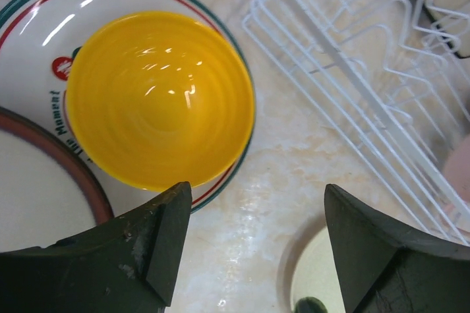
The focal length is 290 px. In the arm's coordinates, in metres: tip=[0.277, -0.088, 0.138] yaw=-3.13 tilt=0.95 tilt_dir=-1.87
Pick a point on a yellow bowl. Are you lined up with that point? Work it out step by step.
Yellow bowl: pixel (161, 100)
Going straight down, the gripper lands at: (207, 178)
Gap right in the image ~ -0.041 m
Gap up in the image ~ 0.060 m
Image right, in the arm's axes = (cos(yaw), sin(yaw)) = (cos(-3.13), sin(-3.13)) = (-1.000, -0.012)
Image up, in the arm's axes = (-sin(yaw), cos(yaw)) = (0.012, -1.000)
Move = gap right * image right + gap up * image up = -0.041 * (-1.000, -0.012) + 0.060 * (0.012, -1.000) = (0.042, -0.060) m
Goal = tip + move = (0.277, -0.088) + (0.042, -0.060) = (0.319, -0.148) m
Distance to move = sqrt(0.042**2 + (-0.060)**2) = 0.073 m
Lined up (within 0.02 m)? 0.073 >= 0.02, so no
